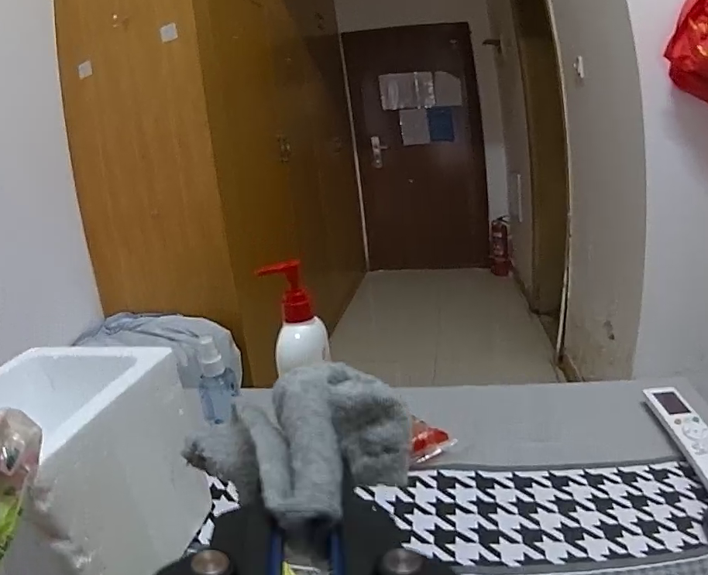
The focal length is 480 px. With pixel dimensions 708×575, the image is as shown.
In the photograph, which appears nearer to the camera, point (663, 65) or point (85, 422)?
point (85, 422)

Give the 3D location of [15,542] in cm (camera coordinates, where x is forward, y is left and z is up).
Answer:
(21.7, 21.9, -16.1)

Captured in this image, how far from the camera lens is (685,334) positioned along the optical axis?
1186 mm

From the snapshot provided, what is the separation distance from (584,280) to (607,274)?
0.954ft

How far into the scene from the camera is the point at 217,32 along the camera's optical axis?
4.707ft

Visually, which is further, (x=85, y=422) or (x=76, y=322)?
(x=76, y=322)

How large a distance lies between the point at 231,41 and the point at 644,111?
54.65 inches

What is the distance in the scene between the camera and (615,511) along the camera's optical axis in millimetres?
329

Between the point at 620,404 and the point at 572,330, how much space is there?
1644mm

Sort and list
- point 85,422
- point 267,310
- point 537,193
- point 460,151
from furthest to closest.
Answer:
point 460,151 > point 537,193 > point 267,310 > point 85,422

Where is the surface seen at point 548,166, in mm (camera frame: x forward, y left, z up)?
(2545, -1131, 721)

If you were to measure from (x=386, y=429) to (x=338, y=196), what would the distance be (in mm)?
3127

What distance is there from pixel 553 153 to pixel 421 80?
1.50 m

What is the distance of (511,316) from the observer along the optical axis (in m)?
2.82

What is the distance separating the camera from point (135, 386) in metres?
0.30

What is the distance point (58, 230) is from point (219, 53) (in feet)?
2.75

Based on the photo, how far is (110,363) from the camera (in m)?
0.35

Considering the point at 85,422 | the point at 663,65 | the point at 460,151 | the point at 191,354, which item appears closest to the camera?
the point at 85,422

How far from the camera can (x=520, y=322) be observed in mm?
2716

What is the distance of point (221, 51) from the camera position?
1473 millimetres

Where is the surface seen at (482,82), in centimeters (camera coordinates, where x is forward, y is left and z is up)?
(347.6, -104.9, 166.0)

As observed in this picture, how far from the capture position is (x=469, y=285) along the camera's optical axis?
11.439 ft

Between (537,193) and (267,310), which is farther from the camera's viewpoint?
(537,193)
